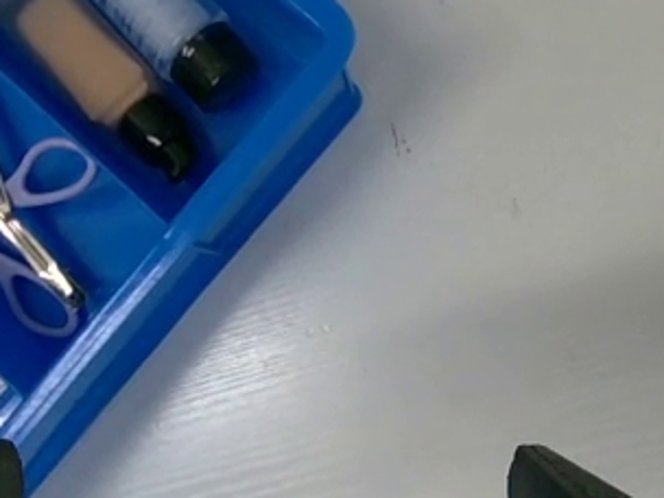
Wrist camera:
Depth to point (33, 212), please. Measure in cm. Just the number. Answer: 36.1
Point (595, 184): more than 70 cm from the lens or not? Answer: no
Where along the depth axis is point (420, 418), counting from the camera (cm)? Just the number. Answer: 34.6
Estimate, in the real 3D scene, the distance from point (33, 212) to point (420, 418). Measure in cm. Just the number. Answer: 18.3
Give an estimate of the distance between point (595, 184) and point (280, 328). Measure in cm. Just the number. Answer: 13.7
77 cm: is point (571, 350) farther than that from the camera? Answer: no
